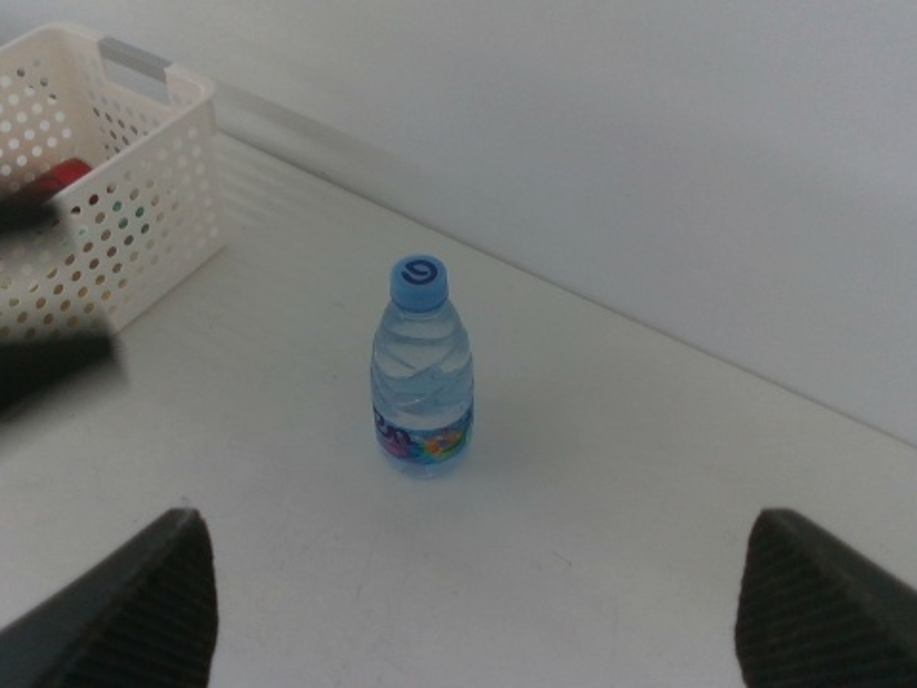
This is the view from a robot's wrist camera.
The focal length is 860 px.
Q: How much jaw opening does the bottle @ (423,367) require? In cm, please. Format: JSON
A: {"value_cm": 6.2}
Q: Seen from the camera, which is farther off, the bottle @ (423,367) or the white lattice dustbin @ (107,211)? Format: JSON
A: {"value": "white lattice dustbin"}
